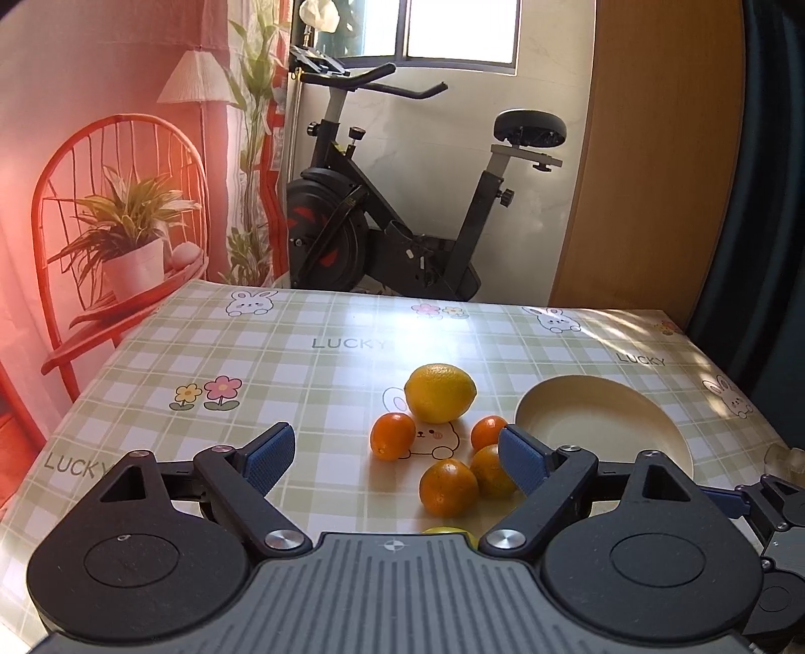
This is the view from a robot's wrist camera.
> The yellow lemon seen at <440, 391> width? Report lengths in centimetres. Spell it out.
Six centimetres
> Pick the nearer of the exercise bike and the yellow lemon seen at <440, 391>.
The yellow lemon
